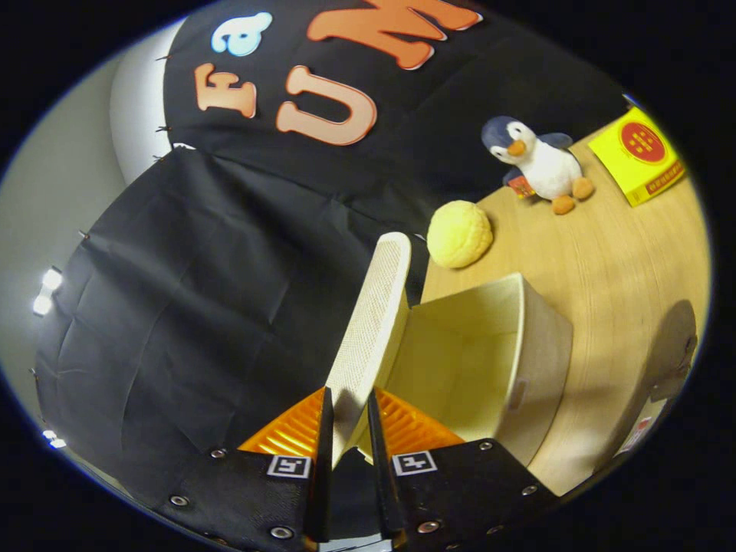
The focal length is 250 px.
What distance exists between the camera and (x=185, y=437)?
516 mm

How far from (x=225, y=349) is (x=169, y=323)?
25.5cm

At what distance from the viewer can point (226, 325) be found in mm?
737

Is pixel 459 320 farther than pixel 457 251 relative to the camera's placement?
No

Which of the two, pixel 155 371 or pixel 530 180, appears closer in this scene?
pixel 530 180

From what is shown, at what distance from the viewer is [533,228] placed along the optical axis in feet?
1.405

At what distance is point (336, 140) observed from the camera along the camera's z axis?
73.1 cm

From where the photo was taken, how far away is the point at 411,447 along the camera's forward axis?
0.077 meters

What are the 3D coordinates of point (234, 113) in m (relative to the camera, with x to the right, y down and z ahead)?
(-0.484, -0.730, 0.663)

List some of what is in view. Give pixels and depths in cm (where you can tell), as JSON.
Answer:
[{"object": "round yellow bun", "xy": [459, 234], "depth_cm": 49.9}, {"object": "plush penguin", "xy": [539, 163], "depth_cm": 32.5}, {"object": "wooden table", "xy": [623, 261]}, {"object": "red emblem", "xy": [639, 151]}]

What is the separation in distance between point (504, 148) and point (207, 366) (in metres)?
1.021

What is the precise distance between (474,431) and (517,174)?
51.6cm

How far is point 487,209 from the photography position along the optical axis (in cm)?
60.0

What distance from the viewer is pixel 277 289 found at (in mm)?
831

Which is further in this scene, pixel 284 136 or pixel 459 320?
pixel 284 136

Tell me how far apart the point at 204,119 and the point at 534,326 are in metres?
1.314

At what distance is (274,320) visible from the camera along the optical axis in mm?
789

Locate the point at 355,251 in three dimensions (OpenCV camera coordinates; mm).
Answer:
(-47, -106, 955)
